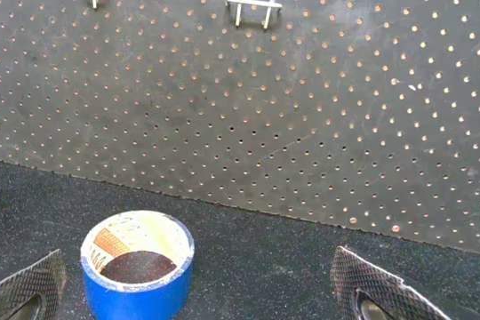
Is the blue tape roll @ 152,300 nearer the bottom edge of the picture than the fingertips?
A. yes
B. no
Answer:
A. yes
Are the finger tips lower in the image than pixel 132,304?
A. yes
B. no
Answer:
B. no
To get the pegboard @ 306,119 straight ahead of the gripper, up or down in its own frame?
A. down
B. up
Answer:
A. down
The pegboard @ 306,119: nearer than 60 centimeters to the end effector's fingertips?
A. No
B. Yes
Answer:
B. Yes
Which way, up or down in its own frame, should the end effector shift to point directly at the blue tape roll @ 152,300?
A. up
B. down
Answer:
B. down
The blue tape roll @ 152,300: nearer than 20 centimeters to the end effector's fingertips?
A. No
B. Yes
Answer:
B. Yes
